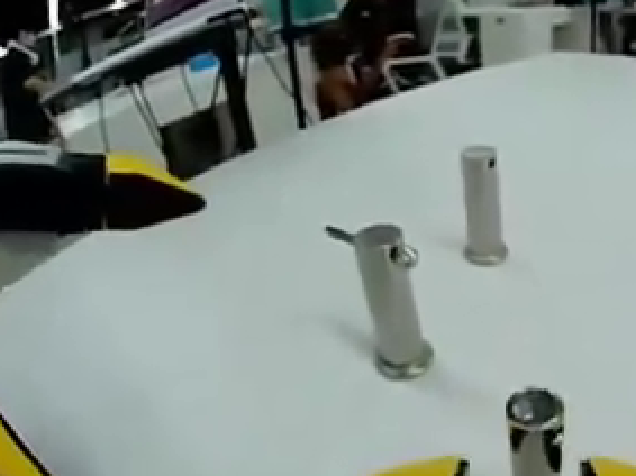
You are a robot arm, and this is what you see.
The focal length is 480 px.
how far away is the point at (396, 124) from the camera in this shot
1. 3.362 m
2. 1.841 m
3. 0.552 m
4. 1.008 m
3
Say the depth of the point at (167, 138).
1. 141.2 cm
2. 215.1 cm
2
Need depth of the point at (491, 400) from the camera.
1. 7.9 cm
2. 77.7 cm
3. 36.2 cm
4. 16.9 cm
4
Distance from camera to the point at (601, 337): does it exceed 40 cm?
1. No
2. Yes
1
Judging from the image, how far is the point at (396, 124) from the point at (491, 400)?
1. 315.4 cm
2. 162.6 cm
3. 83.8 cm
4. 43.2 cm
4
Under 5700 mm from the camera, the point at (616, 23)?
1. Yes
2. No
1
